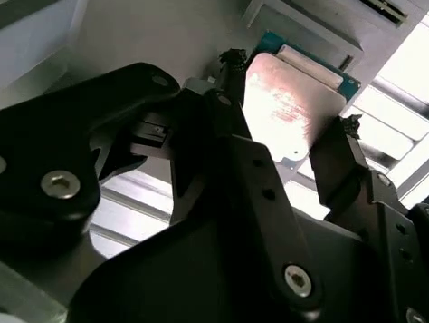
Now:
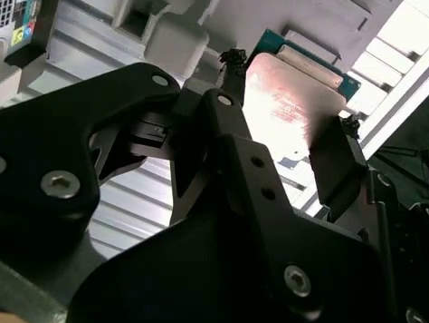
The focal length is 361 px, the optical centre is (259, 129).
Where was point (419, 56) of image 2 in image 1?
out of view
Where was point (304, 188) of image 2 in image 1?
hidden
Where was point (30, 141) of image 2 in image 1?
on the gripper
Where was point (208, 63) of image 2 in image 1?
hidden
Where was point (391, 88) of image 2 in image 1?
[393, 159]
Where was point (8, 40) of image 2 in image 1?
out of view
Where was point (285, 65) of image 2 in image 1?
moved
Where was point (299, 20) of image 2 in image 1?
hidden
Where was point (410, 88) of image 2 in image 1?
[424, 160]
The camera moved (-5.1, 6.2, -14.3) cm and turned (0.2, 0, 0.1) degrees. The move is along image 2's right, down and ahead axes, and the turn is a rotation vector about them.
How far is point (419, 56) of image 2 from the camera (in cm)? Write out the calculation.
In image 1: out of view, so can't triangulate
Depth by eye: about 35.2 cm
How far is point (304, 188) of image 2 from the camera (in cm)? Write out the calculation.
In image 1: hidden, so can't triangulate
Depth by eye: about 44.7 cm
